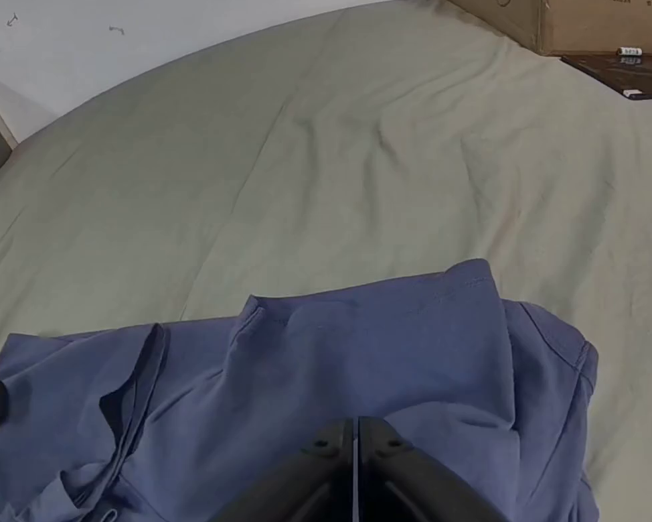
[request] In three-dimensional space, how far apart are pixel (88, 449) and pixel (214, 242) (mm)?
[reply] 198
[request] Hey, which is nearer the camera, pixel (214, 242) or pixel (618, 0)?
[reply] pixel (214, 242)
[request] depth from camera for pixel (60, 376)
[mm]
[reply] 251
